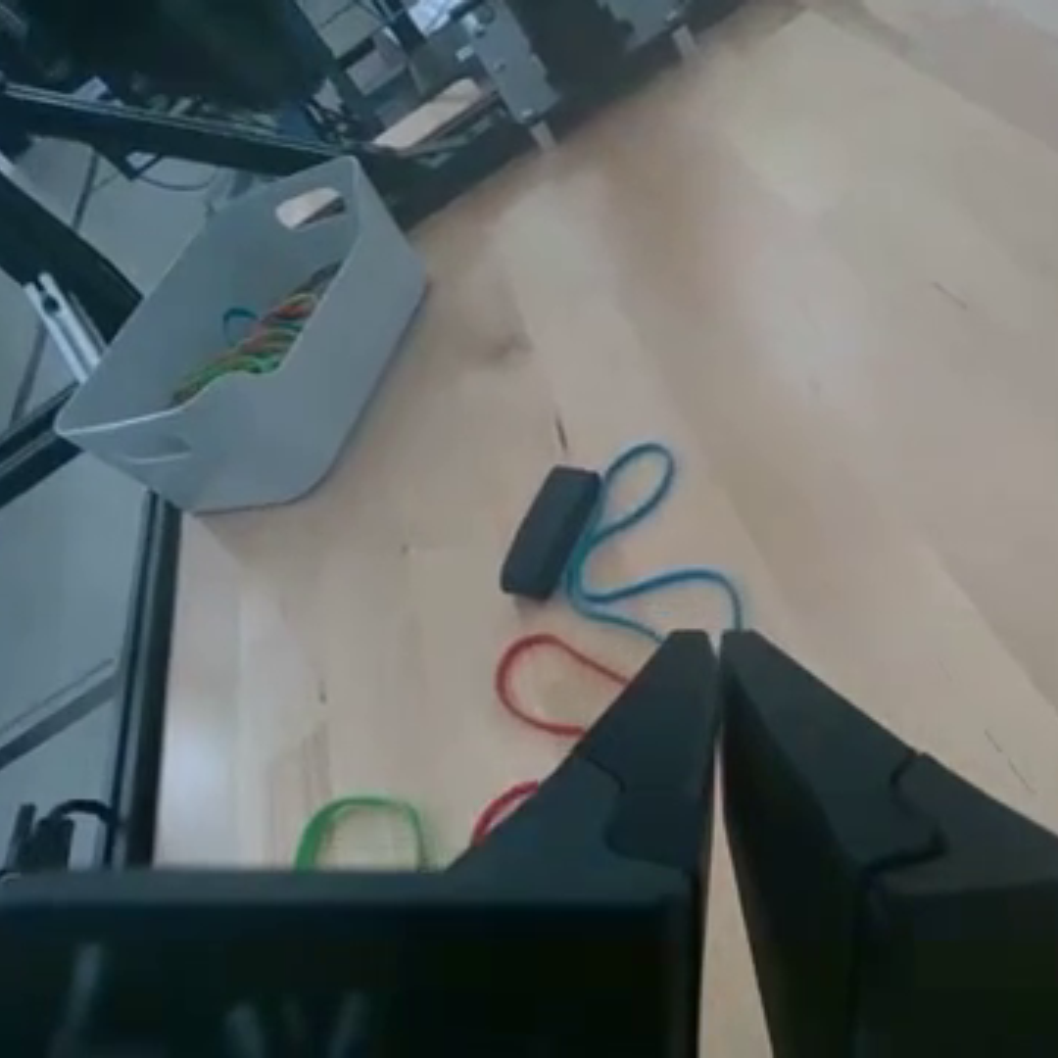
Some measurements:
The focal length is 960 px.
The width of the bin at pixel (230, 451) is 20 cm.
